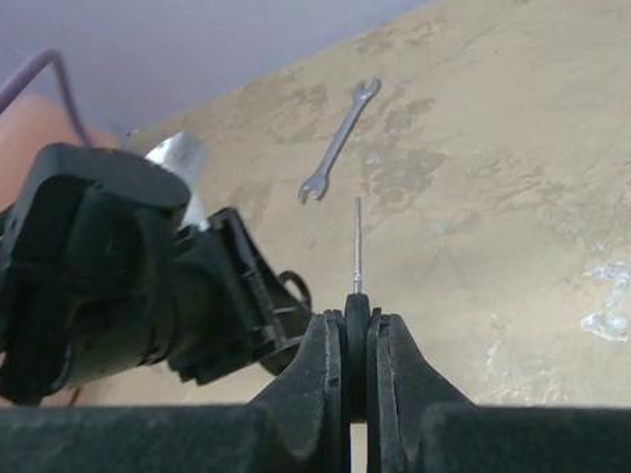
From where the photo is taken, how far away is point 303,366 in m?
0.102

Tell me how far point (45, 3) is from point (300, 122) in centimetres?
42.4

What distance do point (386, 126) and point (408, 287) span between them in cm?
20.7

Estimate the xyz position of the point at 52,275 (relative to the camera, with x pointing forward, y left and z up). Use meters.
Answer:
(0.275, 0.115, -0.017)

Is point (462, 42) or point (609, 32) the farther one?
point (462, 42)

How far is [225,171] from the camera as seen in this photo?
794 millimetres

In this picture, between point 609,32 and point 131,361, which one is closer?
point 131,361

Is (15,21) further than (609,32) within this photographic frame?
Yes

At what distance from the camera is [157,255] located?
0.290 m

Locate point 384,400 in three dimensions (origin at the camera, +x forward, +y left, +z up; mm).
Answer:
(88, -10, -24)

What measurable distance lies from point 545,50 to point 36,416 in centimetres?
59.9

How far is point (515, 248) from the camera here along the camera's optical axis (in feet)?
1.515

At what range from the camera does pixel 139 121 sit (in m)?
1.038

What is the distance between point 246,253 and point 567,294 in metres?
0.226

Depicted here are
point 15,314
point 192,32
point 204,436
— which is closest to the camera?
point 204,436

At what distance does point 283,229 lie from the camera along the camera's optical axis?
653 mm

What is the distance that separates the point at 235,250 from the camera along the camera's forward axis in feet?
1.266

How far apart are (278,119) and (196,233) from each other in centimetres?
43.7

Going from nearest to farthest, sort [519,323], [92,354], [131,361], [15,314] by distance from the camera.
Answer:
1. [15,314]
2. [92,354]
3. [131,361]
4. [519,323]

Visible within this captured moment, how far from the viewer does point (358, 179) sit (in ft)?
2.036

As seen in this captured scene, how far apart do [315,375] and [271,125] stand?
708 mm

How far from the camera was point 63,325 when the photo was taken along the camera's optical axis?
0.285m

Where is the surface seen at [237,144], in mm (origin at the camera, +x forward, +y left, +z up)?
(810, 102, 122)
